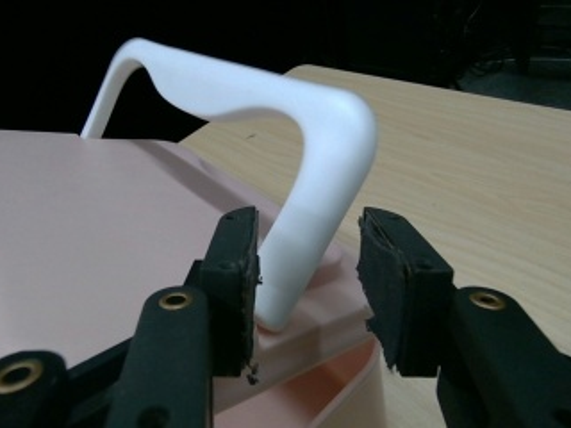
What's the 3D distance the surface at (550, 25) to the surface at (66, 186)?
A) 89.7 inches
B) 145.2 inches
A
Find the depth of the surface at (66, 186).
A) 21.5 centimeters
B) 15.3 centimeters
A
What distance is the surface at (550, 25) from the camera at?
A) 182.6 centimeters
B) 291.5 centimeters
A
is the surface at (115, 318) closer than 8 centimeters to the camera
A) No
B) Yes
A
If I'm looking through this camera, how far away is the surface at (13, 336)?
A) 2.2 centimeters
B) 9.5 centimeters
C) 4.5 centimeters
B
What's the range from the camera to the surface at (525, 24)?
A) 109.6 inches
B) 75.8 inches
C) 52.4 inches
C
